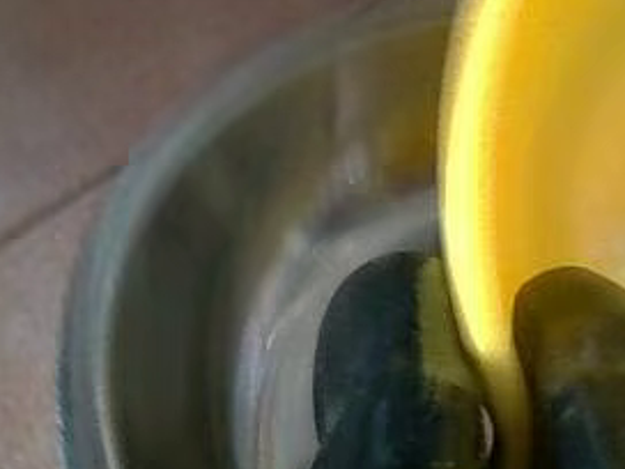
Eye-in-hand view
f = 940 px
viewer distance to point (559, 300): 0.081 meters.
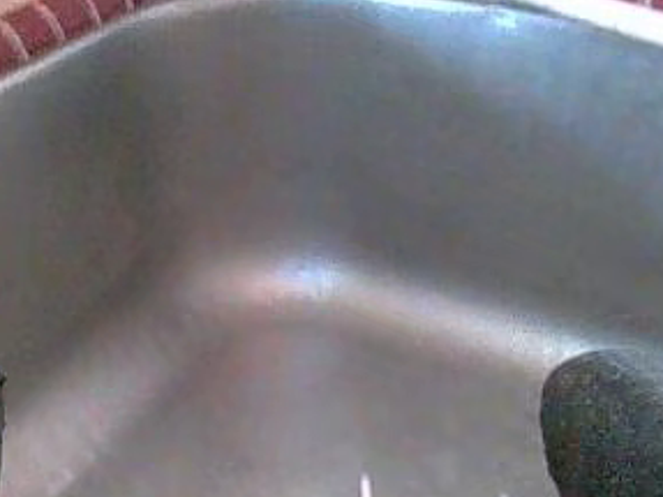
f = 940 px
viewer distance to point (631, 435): 0.088 meters.
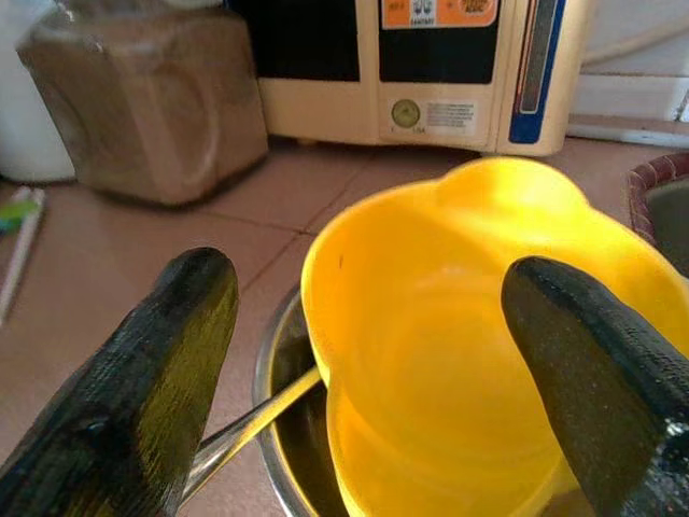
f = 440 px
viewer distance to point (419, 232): 0.176 meters.
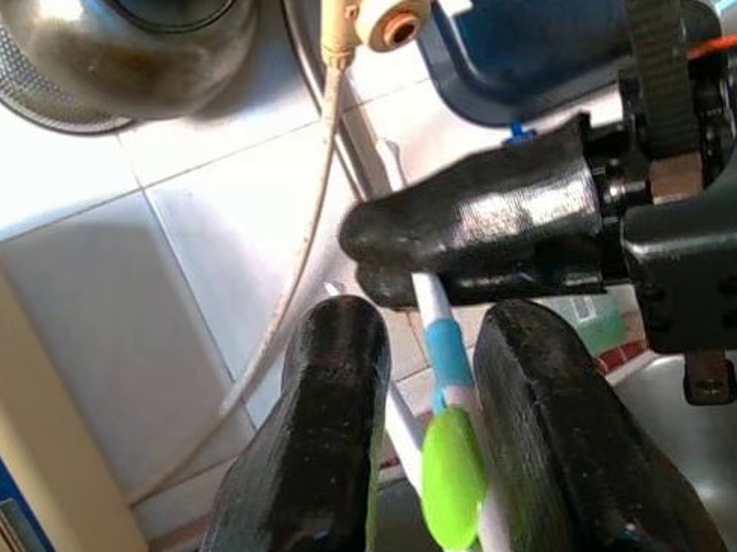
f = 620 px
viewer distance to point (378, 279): 0.159 meters.
